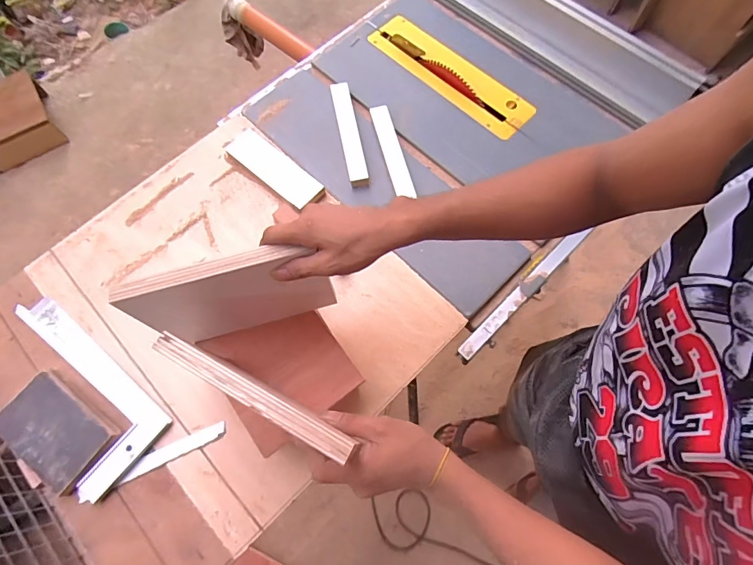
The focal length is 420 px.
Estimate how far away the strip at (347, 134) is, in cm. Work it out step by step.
Edge pixels: (338, 83), (361, 186)
Real span ≈ 18.7 cm
Span in the image = sqrt((361 - 338)^2 + (186 - 83)^2) = 106 px
Distance = focal length * real span / span in the image = 420 * 18.7 / 106 = 74.1 cm
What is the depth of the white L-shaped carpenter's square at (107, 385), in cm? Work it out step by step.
Edge pixels: (41, 299), (106, 493)
Real span ≈ 30.0 cm
Span in the image = sqrt((106 - 41)^2 + (493 - 299)^2) = 205 px
Distance = focal length * real span / span in the image = 420 * 30.0 / 205 = 61.5 cm
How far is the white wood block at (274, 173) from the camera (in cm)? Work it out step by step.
Edge pixels: (236, 136), (316, 201)
Real span ≈ 17.7 cm
Span in the image = sqrt((316 - 236)^2 + (201 - 136)^2) = 103 px
Distance = focal length * real span / span in the image = 420 * 17.7 / 103 = 72.2 cm
